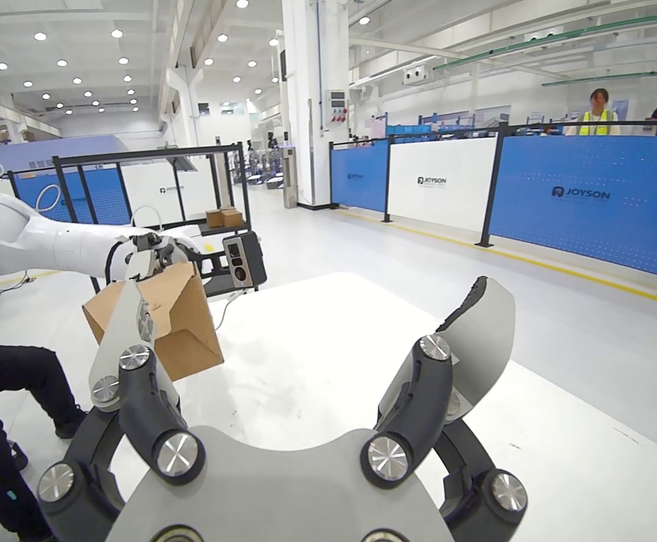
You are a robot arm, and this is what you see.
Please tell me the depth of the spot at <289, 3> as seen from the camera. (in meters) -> 3.524 m.
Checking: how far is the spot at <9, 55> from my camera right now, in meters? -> 3.629 m.
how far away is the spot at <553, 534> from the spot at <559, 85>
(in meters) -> 5.865 m.
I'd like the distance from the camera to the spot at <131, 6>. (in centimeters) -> 390.0 cm.
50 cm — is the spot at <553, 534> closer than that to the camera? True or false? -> True.
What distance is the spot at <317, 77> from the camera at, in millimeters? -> 3791 mm.
